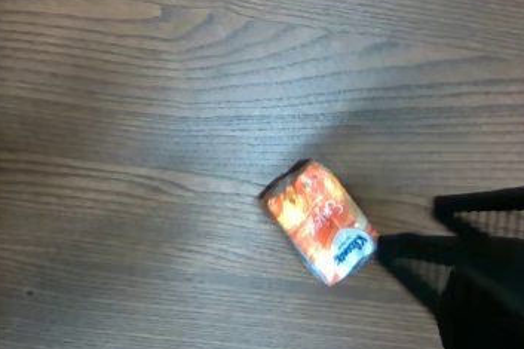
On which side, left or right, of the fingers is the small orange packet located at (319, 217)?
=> right
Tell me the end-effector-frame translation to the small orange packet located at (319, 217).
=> 7.9 cm to the right, 13.9 cm down and 20.1 cm forward
